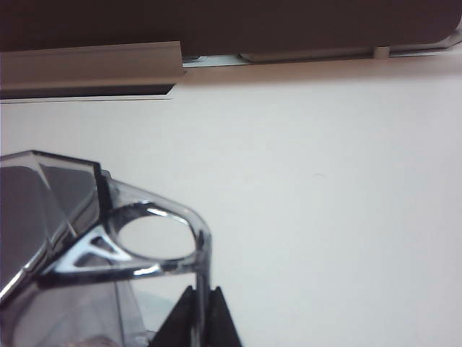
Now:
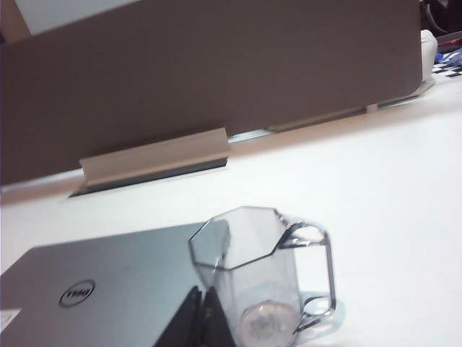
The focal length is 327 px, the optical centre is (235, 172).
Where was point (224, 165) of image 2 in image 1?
[165, 93]
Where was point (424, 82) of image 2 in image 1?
[457, 31]
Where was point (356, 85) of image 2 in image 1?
[370, 14]
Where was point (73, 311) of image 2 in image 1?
out of view
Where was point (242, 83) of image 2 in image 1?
out of view
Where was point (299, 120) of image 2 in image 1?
[282, 51]
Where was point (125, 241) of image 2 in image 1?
out of view
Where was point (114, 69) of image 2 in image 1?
out of view
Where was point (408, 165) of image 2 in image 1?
[419, 137]
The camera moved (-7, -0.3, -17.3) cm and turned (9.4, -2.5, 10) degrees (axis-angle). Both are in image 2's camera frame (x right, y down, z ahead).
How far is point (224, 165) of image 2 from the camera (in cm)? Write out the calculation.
Same point in image 1: (165, 93)
Lens distortion: small
With the camera's turn undone = (165, 93) rotated by (-9.4, 2.5, -10) degrees = (174, 160)
Parallax in x = 174 - 224 = -50 px
Pixels from centre = 174 - 235 = -61 px
Depth = (focal length * move right - pixels from centre * move ahead) / parallax = (327 * (-7) - (-61) * (-17.3)) / (-50) = (-2289 - 1055.3) / (-50) = -3344.3 / (-50) = 66.9 cm
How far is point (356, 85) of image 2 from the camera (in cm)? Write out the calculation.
Same point in image 1: (370, 14)
Lens distortion: small
With the camera's turn undone = (370, 14) rotated by (-9.4, 2.5, -10) degrees = (353, 53)
Parallax in y = 53 - 85 = -32 px
Pixels from centre = 53 - 172 = -119 px
Depth = (focal length * move down - pixels from centre * move ahead) / parallax = (327 * (-0.3) - (-119) * (-17.3)) / (-32) = (-98.1 - 2058.7) / (-32) = -2156.8 / (-32) = 67.4 cm
